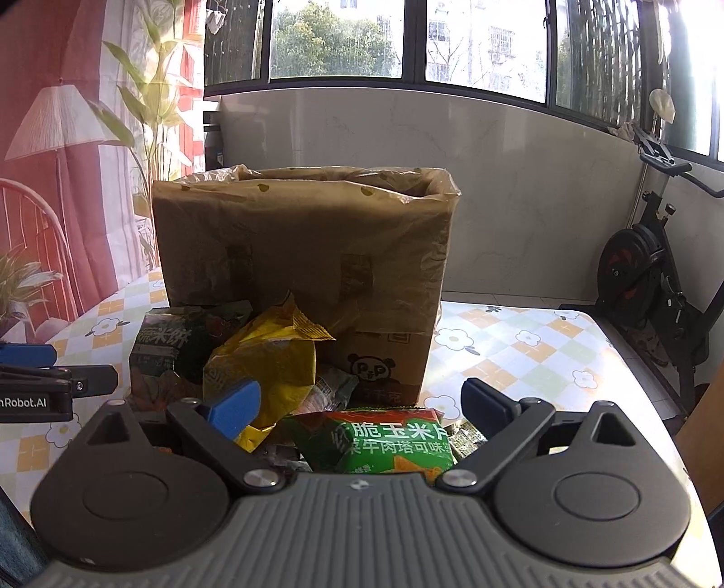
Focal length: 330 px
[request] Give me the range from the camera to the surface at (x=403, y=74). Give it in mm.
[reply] 1351 mm
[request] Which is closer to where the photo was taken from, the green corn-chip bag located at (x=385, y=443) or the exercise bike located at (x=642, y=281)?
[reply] The green corn-chip bag
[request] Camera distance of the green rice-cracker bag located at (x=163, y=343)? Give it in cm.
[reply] 27 cm
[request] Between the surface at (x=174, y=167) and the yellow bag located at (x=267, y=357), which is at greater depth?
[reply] The surface at (x=174, y=167)
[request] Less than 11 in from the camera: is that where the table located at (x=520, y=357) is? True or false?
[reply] False
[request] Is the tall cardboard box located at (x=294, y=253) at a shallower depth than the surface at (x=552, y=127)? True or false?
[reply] True
